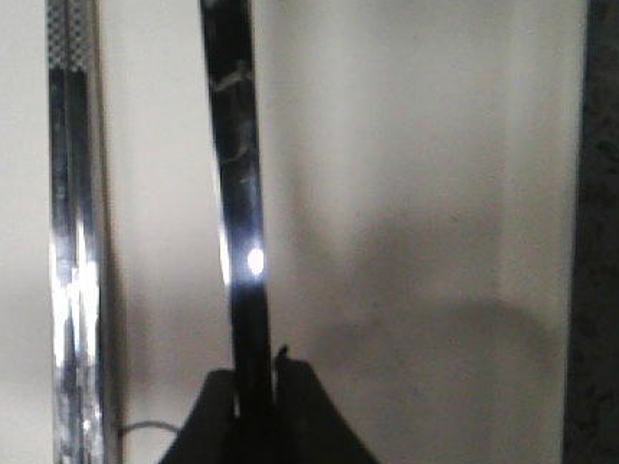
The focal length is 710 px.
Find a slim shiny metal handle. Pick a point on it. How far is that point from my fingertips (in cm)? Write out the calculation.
Where the fingertips would meet: pixel (265, 421), depth ~ 11.7 cm
Slim shiny metal handle: pixel (87, 453), depth ~ 14.4 cm
Ahead = object depth - fingertip depth = 14.4 - 11.7 = 2.7 cm
Right of the fingertips ~ -3.5 cm
Down from the fingertips ~ 1.4 cm
Straight-line distance = sqrt(ahead**2 + right**2 + down**2) = sqrt(2.7**2 + (-3.5)**2 + 1.4**2) = 4.6 cm
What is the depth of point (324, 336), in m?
0.134
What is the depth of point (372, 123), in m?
0.128
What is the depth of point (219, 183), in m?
0.121
